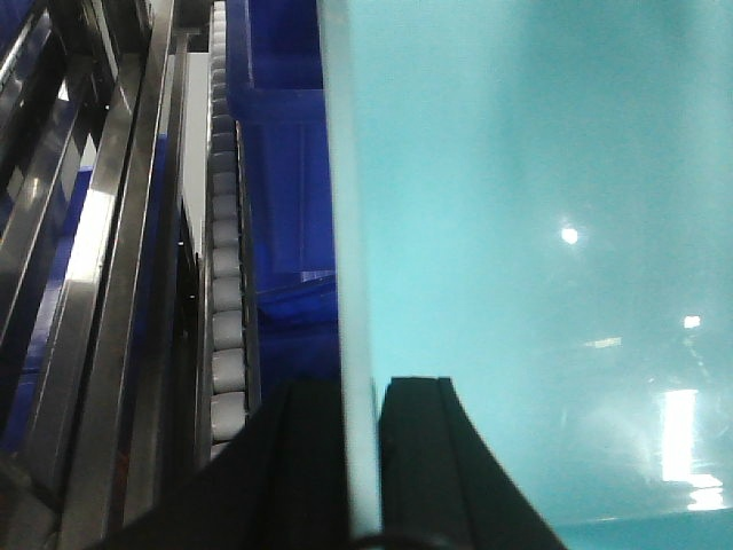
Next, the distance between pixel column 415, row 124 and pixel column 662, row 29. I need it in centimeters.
About 9.7 centimeters, straight-line.

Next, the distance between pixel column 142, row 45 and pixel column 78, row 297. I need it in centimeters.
About 41.5 centimeters, straight-line.

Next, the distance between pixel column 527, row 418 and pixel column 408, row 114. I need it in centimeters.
About 11.9 centimeters, straight-line.

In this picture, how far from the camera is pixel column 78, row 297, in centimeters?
Its depth is about 43.9 centimeters.

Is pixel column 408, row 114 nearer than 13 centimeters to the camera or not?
no

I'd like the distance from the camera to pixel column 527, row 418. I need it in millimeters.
About 204 millimeters.

